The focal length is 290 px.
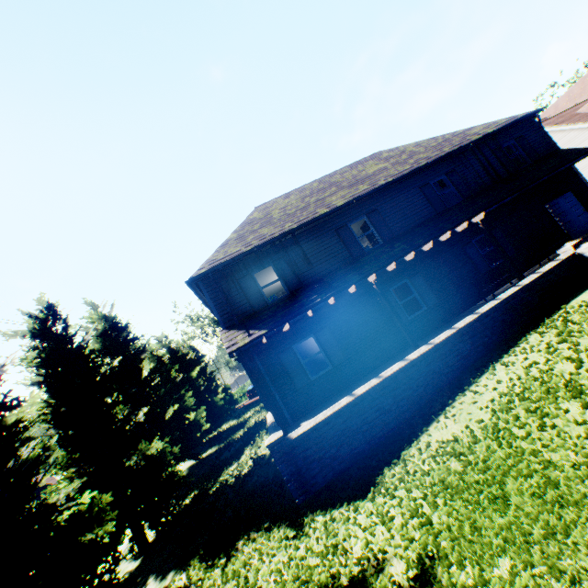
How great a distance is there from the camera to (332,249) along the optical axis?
13227mm

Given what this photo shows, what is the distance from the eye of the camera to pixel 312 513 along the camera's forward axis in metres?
6.11

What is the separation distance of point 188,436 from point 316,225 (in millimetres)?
13919

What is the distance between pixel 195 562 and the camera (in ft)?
24.6

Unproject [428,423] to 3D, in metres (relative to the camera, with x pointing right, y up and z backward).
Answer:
(2.85, -2.73, -6.22)

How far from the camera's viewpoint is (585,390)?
4.38 metres

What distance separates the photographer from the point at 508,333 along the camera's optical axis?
7676mm

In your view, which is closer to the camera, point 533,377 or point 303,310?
point 533,377

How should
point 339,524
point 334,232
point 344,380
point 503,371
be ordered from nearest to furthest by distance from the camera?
point 339,524 < point 503,371 < point 344,380 < point 334,232

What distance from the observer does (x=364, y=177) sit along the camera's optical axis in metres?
16.2

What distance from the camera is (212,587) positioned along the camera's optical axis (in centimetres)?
609

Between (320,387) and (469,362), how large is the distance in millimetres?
5847

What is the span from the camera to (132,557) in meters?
10.8

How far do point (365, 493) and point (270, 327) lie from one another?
6.32m

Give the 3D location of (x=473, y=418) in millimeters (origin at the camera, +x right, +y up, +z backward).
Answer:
(3348, -2321, -5480)

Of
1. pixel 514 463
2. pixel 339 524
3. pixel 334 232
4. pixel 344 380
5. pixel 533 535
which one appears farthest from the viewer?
pixel 334 232

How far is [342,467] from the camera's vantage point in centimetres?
647

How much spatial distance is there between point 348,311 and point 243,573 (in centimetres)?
893

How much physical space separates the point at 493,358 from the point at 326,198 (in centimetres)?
1084

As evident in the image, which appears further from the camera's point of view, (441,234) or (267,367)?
(441,234)

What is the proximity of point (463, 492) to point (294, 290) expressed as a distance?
9.22m

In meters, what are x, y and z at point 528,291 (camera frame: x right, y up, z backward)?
(6.42, 0.06, -8.04)
